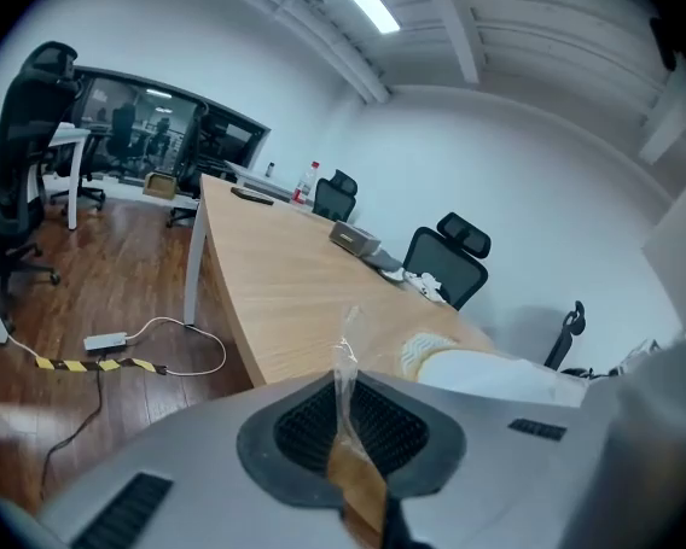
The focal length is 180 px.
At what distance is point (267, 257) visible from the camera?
26.1 cm

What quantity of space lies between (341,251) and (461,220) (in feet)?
3.00

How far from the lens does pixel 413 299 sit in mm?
477

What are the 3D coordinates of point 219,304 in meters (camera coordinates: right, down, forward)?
(-0.777, 0.184, 1.008)

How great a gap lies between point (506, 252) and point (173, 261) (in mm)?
2510

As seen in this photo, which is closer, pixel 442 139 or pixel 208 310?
pixel 208 310

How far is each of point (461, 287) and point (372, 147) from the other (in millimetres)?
1922

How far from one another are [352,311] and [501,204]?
166.4 centimetres

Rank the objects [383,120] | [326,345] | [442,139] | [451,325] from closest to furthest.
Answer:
[326,345] < [451,325] < [442,139] < [383,120]

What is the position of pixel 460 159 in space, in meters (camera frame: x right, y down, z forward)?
(1.061, -1.050, 1.347)

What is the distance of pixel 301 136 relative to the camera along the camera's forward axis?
2.24 metres

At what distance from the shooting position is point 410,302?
1.446 ft

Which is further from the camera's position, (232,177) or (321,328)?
(232,177)

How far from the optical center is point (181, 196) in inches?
70.55

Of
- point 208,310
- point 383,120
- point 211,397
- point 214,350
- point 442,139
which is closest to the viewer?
point 211,397

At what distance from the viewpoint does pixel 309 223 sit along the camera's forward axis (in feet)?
2.17

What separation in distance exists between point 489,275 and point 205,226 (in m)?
1.67

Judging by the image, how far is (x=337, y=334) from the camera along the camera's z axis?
0.620 ft

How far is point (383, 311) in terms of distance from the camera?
308mm

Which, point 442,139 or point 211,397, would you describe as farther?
point 442,139

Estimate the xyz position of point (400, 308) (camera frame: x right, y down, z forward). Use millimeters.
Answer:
(120, 70, 367)

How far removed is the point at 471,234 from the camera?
3.228ft

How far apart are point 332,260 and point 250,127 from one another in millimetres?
2723
